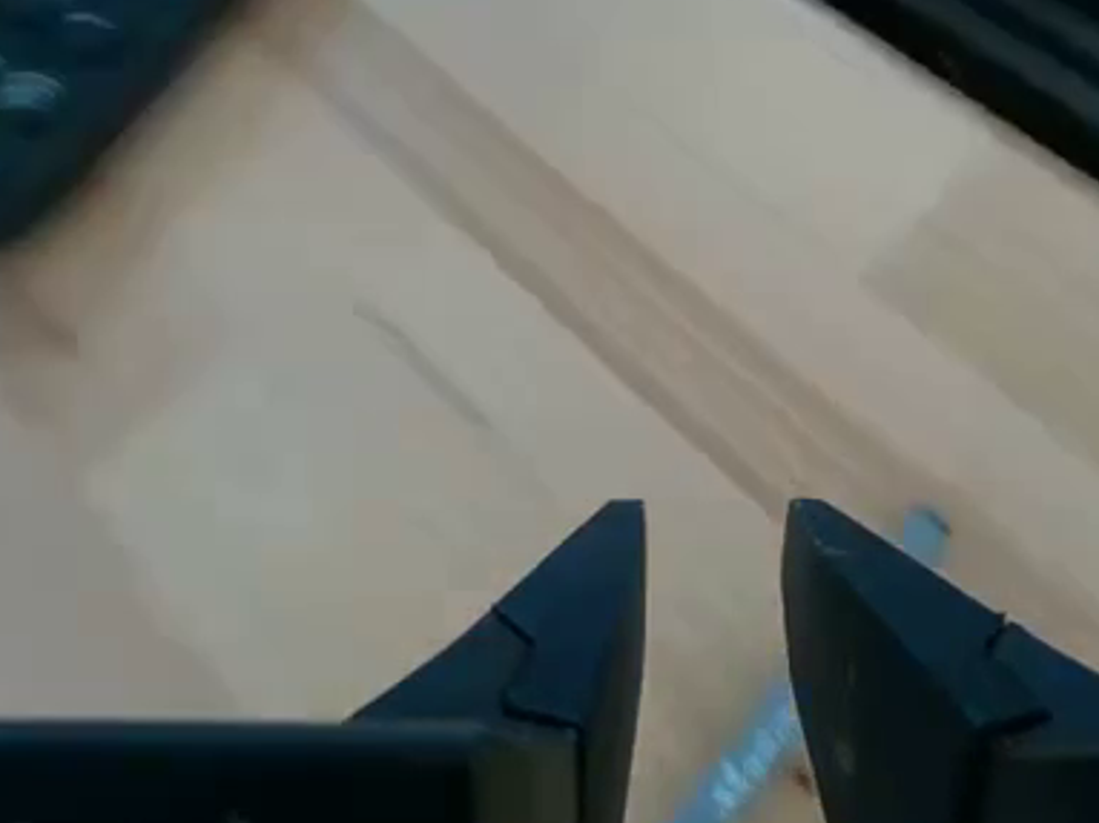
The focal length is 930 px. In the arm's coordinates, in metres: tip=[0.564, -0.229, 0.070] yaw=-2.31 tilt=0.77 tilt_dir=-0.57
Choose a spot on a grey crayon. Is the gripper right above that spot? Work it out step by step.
Grey crayon: at (758, 752)
Where the gripper would land: (751, 632)
Error right in the image ≈ 0.000 m
Error up in the image ≈ -0.021 m
Image right, in the arm's axes = (cos(yaw), sin(yaw)) = (cos(-2.31), sin(-2.31)) = (-0.674, -0.739)
Image up, in the arm's axes = (-sin(yaw), cos(yaw)) = (0.739, -0.674)
Move = error right × image right + error up × image up = 0.000 × (-0.674, -0.739) + (-0.021) × (0.739, -0.674) = (-0.016, 0.014) m
Target = tip + move = (0.564, -0.229) + (-0.016, 0.014) = (0.548, -0.215) m
Distance to move = √((-0.016)² + 0.014²) = 0.021 m
Lined up (within 0.02 m)? 0.021 ≥ 0.02, so no
